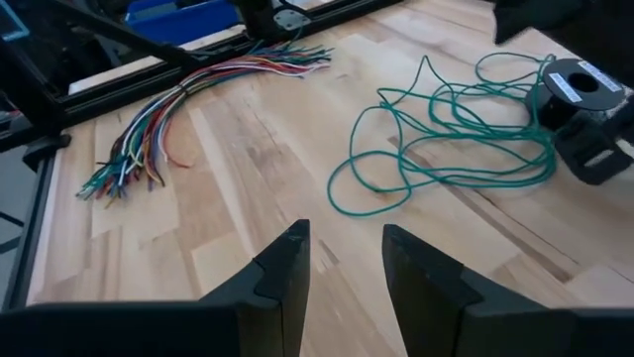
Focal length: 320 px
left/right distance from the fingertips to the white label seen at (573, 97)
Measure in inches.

Right 8.4 in

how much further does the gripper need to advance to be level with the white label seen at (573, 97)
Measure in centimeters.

About 19.3 cm

